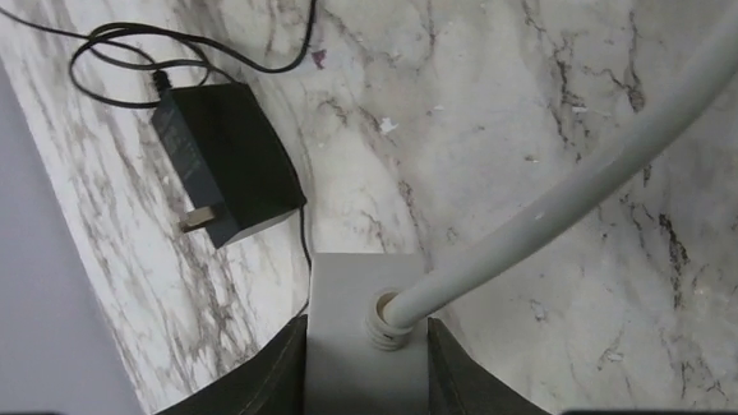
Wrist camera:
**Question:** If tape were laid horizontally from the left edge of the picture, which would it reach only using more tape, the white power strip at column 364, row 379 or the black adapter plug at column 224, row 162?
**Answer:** the white power strip

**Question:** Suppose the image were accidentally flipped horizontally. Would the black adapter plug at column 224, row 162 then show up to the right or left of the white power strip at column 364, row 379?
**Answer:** right

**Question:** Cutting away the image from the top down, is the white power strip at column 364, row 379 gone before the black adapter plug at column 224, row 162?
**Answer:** no

